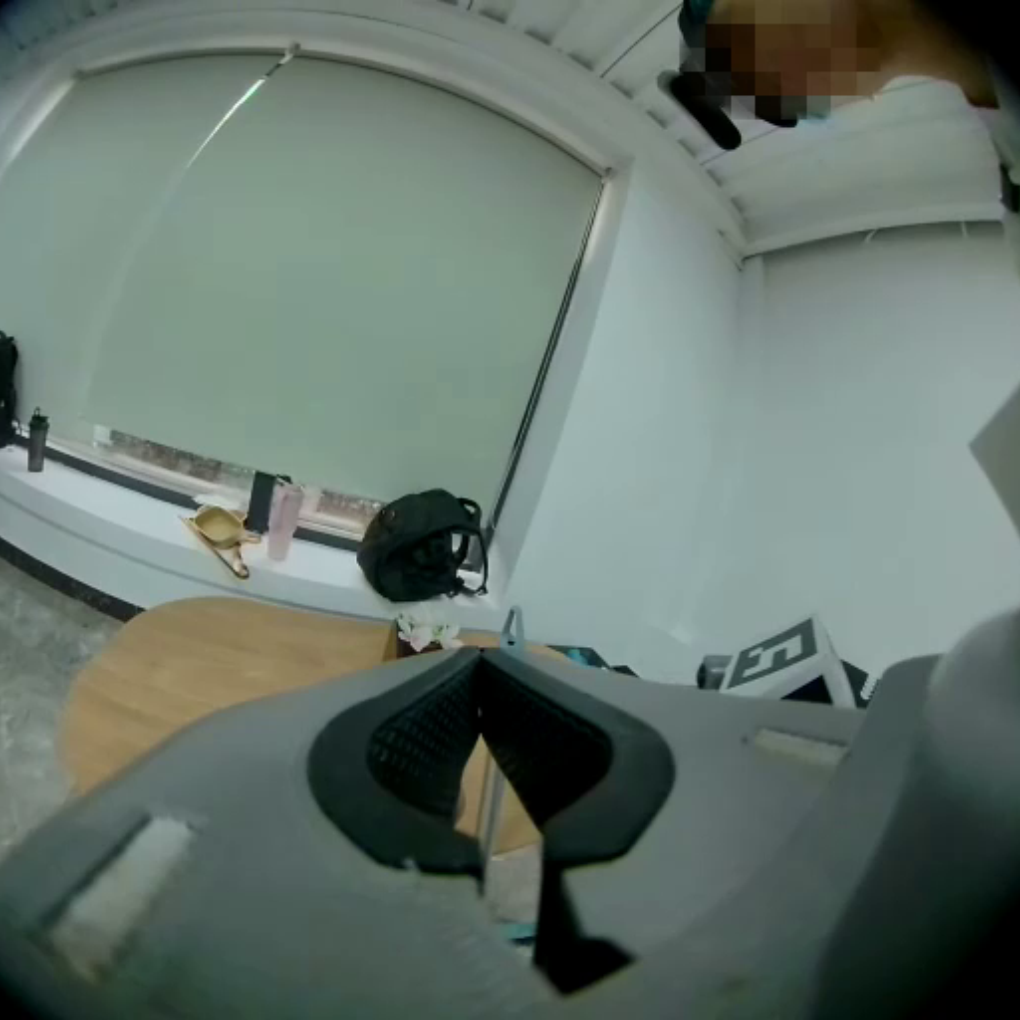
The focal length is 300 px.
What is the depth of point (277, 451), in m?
0.910
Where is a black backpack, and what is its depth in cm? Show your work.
Pixel: (409, 558)
Endpoints: (415, 494), (426, 597)
Size in the image = sqrt((426 - 415)**2 + (597 - 494)**2) = 104 px
True size ~ 33.4 cm
Distance from the camera = focal length * true size / size in the image = 300 * 33.4 / 104 = 96.3 cm
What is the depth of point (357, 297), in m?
0.872
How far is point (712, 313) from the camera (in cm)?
115.4
